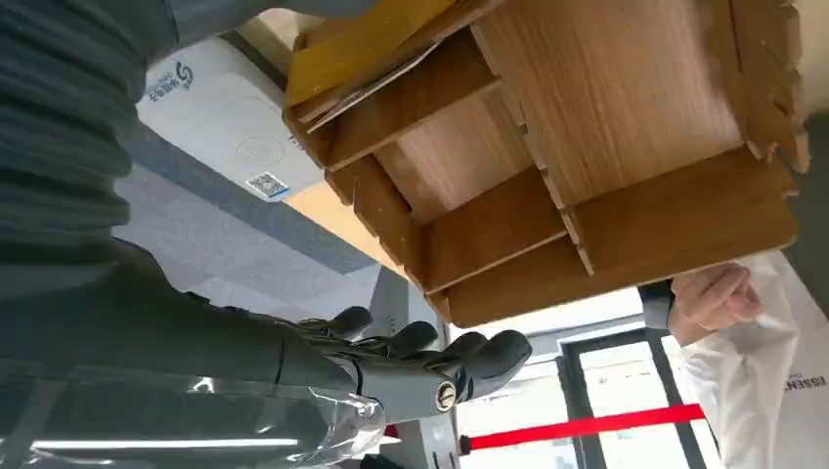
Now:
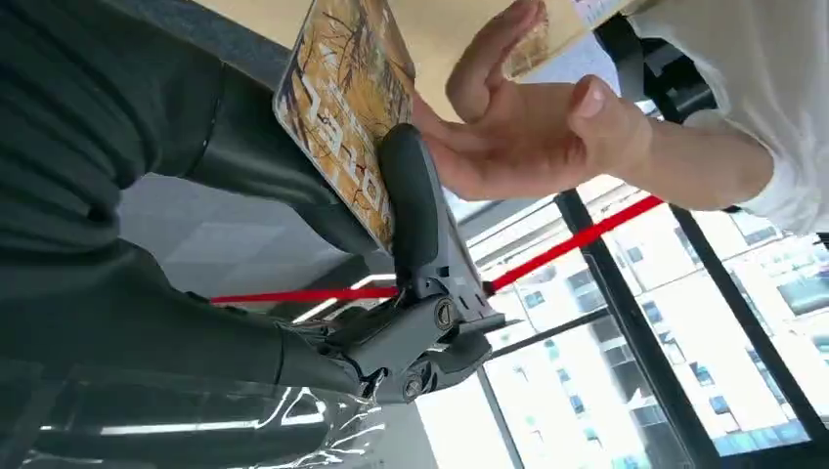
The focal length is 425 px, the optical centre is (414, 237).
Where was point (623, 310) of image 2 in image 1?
out of view
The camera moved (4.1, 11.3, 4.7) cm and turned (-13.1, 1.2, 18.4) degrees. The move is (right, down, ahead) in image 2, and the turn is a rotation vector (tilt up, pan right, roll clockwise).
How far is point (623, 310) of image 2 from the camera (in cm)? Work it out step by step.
Same point in image 1: out of view, so can't triangulate
Depth by eye ≈ 308.3 cm
